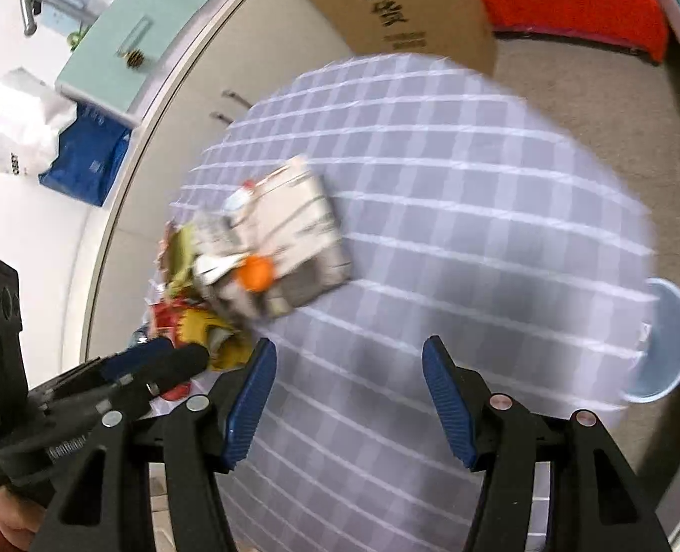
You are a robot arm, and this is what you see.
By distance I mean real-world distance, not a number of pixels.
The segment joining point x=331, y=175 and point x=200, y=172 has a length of 27.4 cm.
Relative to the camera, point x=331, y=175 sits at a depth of 27.0 cm.
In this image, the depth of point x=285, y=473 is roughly 23.1 cm.
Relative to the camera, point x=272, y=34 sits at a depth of 69.5 cm.
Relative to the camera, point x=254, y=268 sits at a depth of 25.5 cm.
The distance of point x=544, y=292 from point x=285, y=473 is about 24.9 cm.
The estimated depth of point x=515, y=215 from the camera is 17.4 cm.
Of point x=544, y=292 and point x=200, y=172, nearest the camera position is point x=544, y=292.
